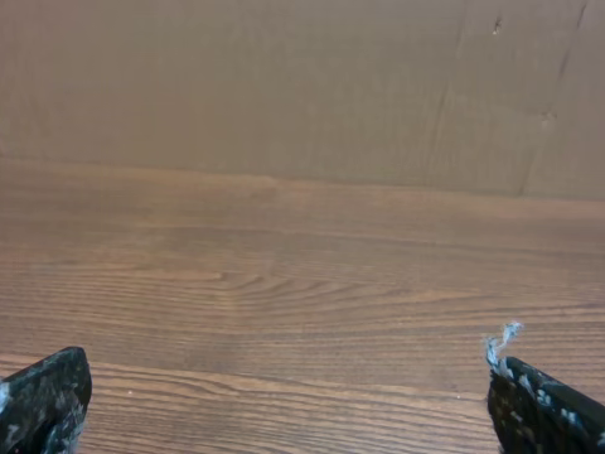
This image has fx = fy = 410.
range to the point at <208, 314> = 36 cm
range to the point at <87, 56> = 56 cm
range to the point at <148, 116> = 60 cm
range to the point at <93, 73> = 58 cm
